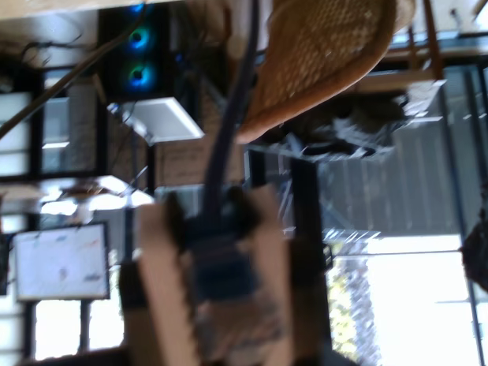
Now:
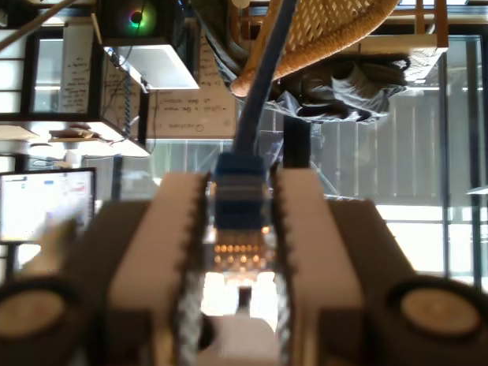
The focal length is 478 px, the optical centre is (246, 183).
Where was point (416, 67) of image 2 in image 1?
[416, 101]
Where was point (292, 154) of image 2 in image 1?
[300, 194]
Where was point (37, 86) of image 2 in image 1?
[45, 145]
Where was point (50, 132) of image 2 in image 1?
[60, 189]
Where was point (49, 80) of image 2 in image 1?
[56, 139]
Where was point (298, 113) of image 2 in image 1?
[303, 154]
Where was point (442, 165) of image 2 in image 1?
[453, 194]
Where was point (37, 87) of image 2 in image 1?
[45, 147]
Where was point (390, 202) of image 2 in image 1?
[407, 233]
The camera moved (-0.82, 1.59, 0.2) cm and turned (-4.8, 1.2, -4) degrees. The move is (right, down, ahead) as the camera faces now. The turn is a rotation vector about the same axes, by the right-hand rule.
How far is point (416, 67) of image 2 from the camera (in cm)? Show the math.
Match in image 1: (416, 101)
Lens distortion: small
Without the rotation = (416, 101) rotated by (4.8, -1.2, 4) degrees = (414, 72)
Shift in y = 72 - 67 = 5 px, too small to triangulate
Depth by eye ~ 207.9 cm
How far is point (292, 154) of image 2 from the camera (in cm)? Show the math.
Match in image 1: (300, 194)
Lens distortion: small
Without the rotation = (300, 194) rotated by (4.8, -1.2, 4) degrees = (290, 157)
Shift in y = 157 - 154 = 3 px, too small to triangulate
Depth by eye ~ 243.8 cm
